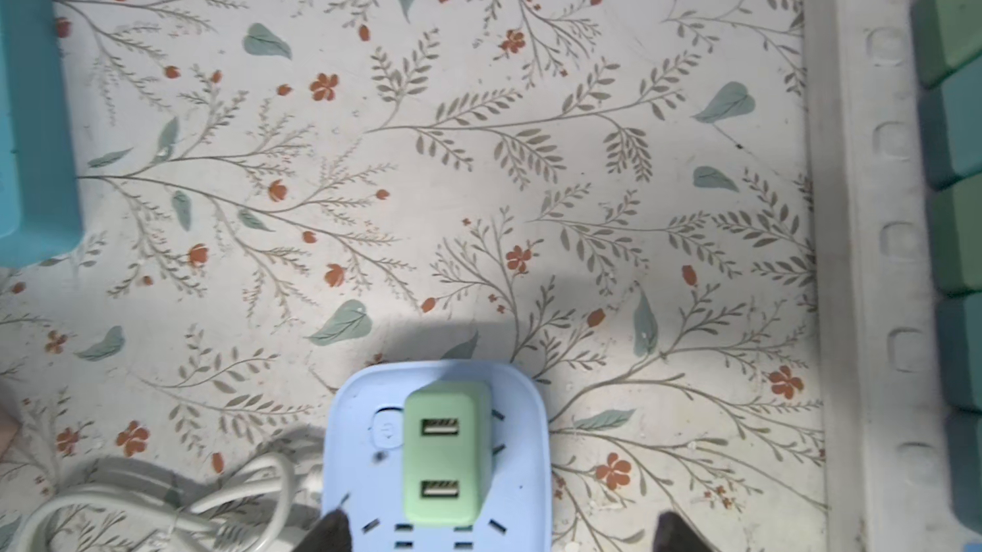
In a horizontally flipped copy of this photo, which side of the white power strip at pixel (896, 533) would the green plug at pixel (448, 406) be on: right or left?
Right
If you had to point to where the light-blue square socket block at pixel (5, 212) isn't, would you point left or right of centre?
Right
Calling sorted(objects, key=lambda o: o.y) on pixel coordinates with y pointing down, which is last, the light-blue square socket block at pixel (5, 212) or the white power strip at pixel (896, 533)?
The white power strip
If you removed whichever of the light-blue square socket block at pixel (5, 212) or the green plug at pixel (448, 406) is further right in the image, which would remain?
The light-blue square socket block
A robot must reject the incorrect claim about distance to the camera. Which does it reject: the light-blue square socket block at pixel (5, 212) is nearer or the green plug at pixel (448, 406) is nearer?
The light-blue square socket block is nearer
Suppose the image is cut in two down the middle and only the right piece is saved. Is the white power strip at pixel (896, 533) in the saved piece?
Yes
